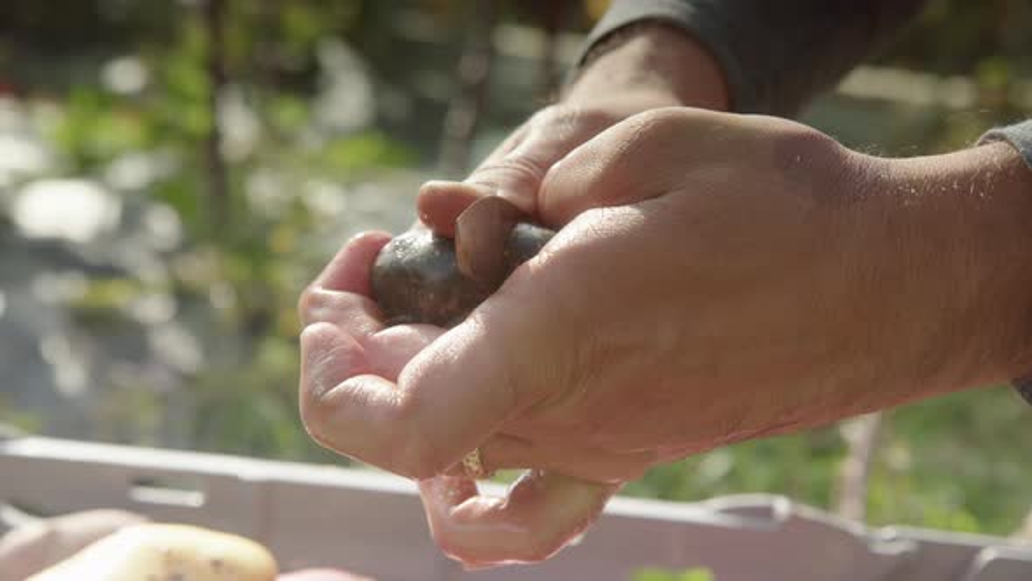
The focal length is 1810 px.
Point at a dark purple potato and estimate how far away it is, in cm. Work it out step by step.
Position in the image: (446, 275)
Edges: (376, 301), (546, 228)
Apparent size = √((546 - 376)² + (301 - 228)²) = 185 px
Physical size ≈ 6.3 cm
Distance = focal length × physical size / apparent size = 1810 × 6.3 / 185 = 61.6 cm
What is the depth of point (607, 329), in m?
0.57
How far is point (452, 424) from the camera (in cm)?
54.7
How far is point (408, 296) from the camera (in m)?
0.62
